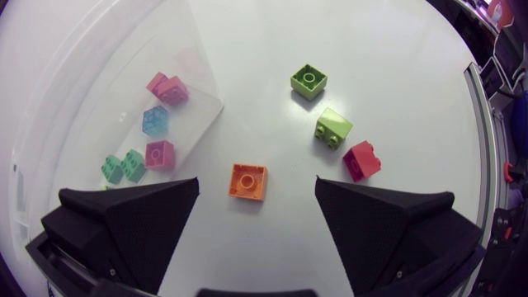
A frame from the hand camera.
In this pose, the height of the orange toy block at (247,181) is 0.9 inches.
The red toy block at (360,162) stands 1.2 inches high.
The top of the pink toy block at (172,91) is 3.8 inches above the tabletop.
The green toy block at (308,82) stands 0.9 inches high.
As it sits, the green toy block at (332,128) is 1.2 inches tall.
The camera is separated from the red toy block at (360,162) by 5.8 inches.
